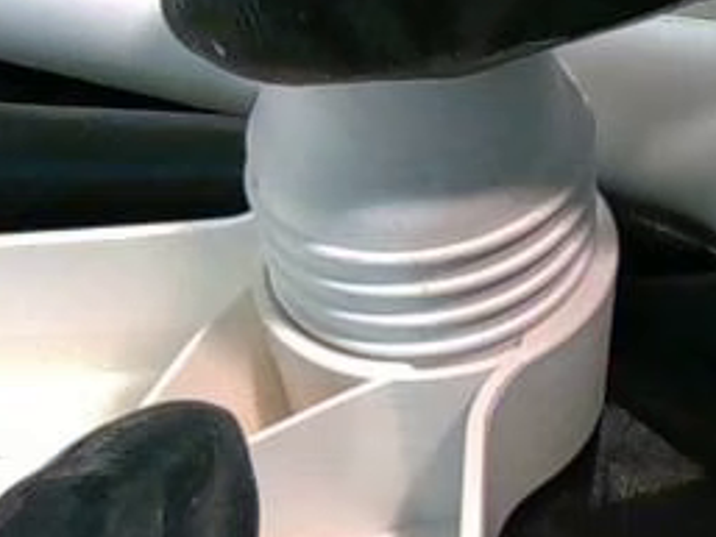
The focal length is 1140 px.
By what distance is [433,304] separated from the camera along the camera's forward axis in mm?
160

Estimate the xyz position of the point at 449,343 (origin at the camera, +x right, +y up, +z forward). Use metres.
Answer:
(0.014, -0.011, 0.163)

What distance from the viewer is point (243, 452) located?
4.00 inches

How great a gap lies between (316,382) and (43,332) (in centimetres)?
6.5

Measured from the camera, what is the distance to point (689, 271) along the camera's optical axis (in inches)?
8.20

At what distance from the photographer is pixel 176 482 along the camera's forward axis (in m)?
0.09

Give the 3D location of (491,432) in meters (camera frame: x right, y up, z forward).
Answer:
(0.020, -0.024, 0.165)

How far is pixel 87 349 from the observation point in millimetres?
216

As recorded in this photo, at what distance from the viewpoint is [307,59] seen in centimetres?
11.8

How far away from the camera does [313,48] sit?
0.383 feet

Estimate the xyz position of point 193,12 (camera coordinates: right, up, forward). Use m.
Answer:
(-0.016, 0.026, 0.120)

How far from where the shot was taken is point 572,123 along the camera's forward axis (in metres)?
0.16

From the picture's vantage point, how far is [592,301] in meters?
0.17

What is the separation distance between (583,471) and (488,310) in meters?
0.05
